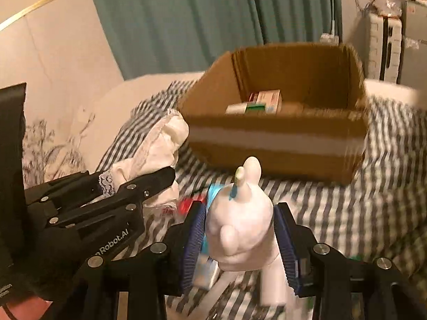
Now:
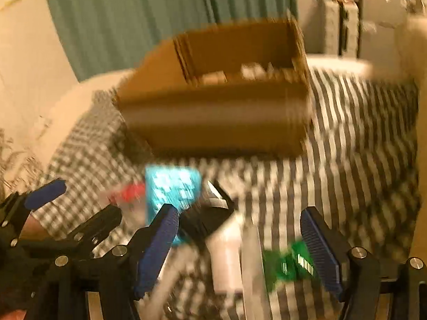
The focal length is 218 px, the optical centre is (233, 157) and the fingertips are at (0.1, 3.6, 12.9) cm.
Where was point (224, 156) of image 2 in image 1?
[279, 178]
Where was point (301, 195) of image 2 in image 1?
[347, 221]
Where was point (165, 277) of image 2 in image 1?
[213, 287]
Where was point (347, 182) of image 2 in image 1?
[388, 212]
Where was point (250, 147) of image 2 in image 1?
[305, 172]
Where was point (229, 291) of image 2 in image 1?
[273, 304]
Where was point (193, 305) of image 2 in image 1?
[237, 314]
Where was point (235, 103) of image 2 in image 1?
[299, 133]
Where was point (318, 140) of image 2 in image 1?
[366, 169]
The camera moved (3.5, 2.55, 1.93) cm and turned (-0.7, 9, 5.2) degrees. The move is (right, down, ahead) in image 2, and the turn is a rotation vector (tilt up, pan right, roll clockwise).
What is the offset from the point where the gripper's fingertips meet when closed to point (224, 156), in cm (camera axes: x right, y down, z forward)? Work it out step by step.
In image 1: (279, 178)
Lens distortion: small
With the camera's turn undone = (279, 178) rotated by (0.7, -9, -5.2) degrees = (246, 172)
Parallax in x = 246 − 224 = 22 px
Pixels from centre = 246 − 233 = 13 px
Depth = (focal length × move right − pixels from centre × move ahead) / parallax = (218 × 3.5 − 13 × 1.93) / 22 = (763 − 25.09) / 22 = 737.91 / 22 = 33.5 cm
Right of the camera = (x − centre x) × depth / focal length = (224 − 233) × 33.5 / 218 = -1.4 cm
Down from the camera = (y − centre y) × depth / focal length = (156 − 157) × 33.5 / 218 = -0.2 cm
From the fingertips = (right, down, depth) − fingertips = (-1.4, -0.2, 33.5) − (0.1, 3.6, 12.9) = (-1.5, -3.8, 20.6) cm
Between the fingers? no
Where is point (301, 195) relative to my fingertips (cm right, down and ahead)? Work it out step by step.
In image 1: (347, 221)
Lens distortion: too large to triangulate
Estimated depth ≈ 28.0 cm
Right of the camera ≈ 9.2 cm
Down from the camera ≈ 5.0 cm
From the fingertips = (right, down, depth) − fingertips = (9.2, 5.0, 28.0) − (0.1, 3.6, 12.9) = (9.1, 1.4, 15.1) cm
Between the fingers? no
